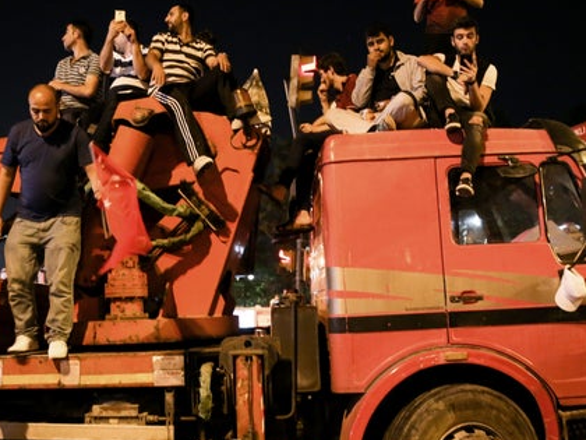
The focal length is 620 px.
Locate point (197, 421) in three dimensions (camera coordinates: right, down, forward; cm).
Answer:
(-70, 148, 448)

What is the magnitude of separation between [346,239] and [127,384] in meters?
1.83

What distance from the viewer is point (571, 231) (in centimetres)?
463

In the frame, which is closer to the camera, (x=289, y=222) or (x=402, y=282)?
(x=402, y=282)

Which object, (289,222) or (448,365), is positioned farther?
(289,222)

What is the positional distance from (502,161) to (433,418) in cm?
188

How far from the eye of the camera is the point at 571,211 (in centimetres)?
465

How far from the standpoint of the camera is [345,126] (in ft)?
17.9

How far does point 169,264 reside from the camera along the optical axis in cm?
495

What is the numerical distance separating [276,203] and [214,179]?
757 millimetres

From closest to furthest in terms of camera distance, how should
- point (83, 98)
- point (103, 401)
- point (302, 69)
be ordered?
point (103, 401) < point (83, 98) < point (302, 69)

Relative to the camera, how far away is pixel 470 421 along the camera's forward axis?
431 cm

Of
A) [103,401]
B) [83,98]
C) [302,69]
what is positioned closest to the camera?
[103,401]

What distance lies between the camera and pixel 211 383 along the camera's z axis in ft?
14.3

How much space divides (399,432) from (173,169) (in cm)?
269

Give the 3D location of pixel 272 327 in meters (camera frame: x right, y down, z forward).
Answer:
(-0.15, 0.78, 4.46)

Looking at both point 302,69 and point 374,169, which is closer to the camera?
point 374,169

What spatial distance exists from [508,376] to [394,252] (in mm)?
1207

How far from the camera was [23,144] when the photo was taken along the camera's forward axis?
4.63 meters

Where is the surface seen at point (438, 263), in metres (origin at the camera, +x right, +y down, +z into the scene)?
(1.02, 0.31, 4.46)

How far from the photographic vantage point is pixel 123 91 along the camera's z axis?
5.44 meters

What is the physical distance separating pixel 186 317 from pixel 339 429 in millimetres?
1428

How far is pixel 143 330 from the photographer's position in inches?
173
